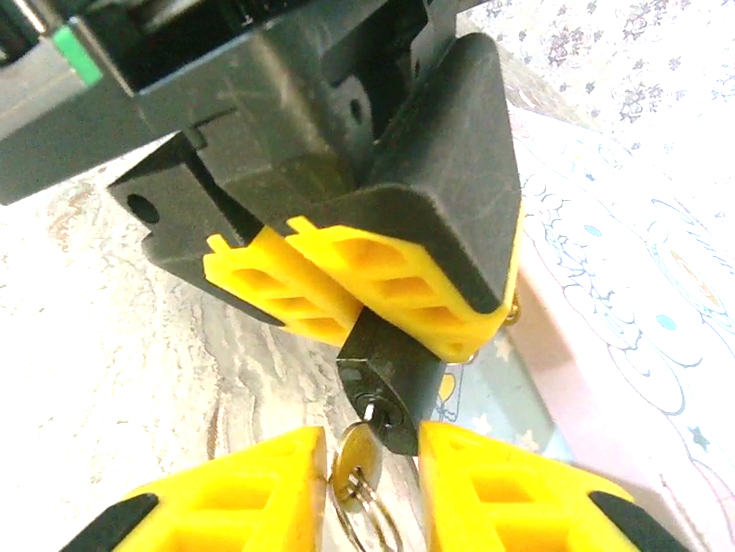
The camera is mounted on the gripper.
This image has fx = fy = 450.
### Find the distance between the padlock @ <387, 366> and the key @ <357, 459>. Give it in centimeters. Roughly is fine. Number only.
2

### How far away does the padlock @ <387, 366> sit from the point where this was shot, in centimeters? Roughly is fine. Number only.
9

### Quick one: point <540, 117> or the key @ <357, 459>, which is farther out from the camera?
point <540, 117>

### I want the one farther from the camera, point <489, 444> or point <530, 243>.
point <530, 243>

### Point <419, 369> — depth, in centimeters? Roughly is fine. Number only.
9

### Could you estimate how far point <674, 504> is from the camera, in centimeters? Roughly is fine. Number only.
8

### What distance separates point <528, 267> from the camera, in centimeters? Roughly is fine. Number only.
11

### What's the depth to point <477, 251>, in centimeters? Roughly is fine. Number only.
7

